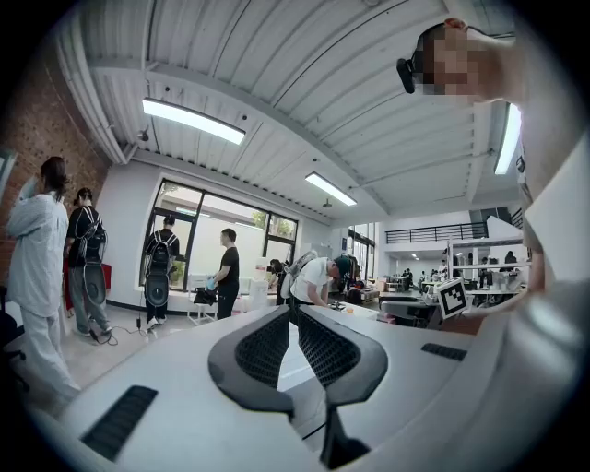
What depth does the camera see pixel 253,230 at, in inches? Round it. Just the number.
135
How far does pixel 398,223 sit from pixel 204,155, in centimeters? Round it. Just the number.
605
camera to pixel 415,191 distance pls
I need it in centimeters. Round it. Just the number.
224
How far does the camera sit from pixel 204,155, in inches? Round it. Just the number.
79
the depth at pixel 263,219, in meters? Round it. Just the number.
3.62
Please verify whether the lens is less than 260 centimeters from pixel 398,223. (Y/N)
N.
